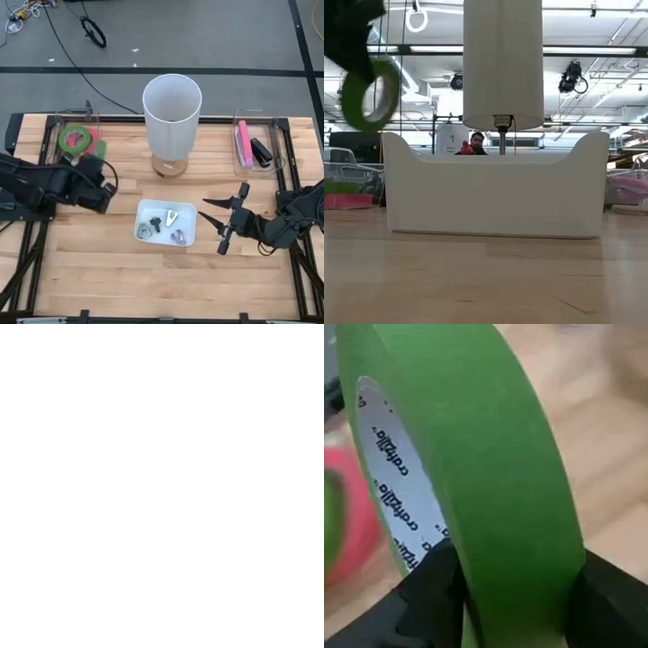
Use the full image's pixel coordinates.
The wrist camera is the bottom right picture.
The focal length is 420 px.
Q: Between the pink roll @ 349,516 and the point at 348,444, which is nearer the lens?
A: the pink roll @ 349,516
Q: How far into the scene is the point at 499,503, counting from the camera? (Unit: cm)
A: approx. 8.2 cm
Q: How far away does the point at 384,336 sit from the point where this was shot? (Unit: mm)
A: approx. 89 mm
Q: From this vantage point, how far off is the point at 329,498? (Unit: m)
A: approx. 0.319 m
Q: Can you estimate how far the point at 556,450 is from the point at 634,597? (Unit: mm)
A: approx. 31 mm
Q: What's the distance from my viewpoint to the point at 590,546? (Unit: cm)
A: approx. 30.9 cm
